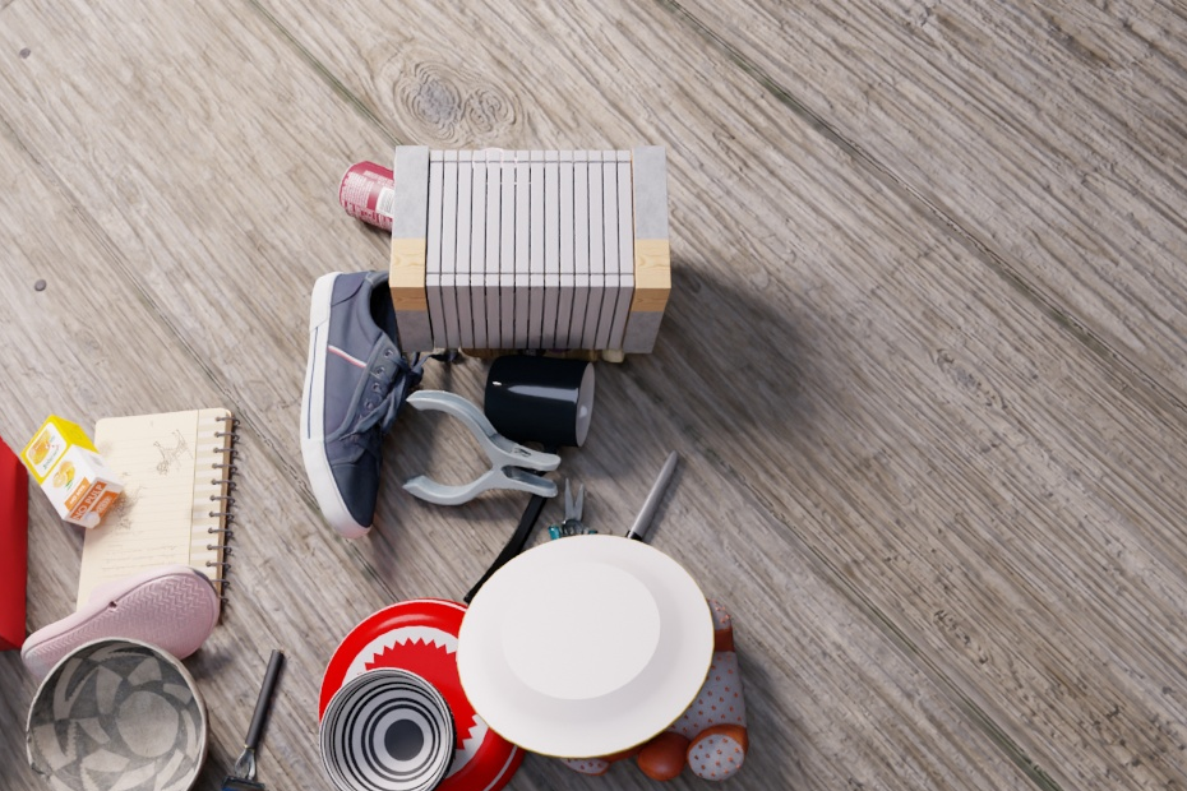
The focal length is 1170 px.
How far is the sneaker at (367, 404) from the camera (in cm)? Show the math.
Edge pixels: (372, 270), (347, 538)
Actual span across the view: about 27.2 cm
Span in the image = sqrt((372 - 347)^2 + (538 - 270)^2) = 269 px
Depth = focal length * actual span / span in the image = 1170 * 27.2 / 269 = 118.3 cm
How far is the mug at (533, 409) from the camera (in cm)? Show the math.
Edge pixels: (483, 405), (593, 405)
Actual span across the view: about 10.9 cm
Span in the image = 593 - 483 = 110 px
Depth = focal length * actual span / span in the image = 1170 * 10.9 / 110 = 115.9 cm
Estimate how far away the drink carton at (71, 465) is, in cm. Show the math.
Edge pixels: (38, 428), (102, 517)
Actual span across the view: about 11.7 cm
Span in the image = sqrt((102 - 38)^2 + (517 - 428)^2) = 110 px
Depth = focal length * actual span / span in the image = 1170 * 11.7 / 110 = 124.4 cm
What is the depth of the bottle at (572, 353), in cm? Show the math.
Edge pixels: (462, 353), (626, 355)
Actual span across the view: about 16.7 cm
Span in the image = sqrt((626 - 462)^2 + (355 - 353)^2) = 164 px
Depth = focal length * actual span / span in the image = 1170 * 16.7 / 164 = 119.1 cm
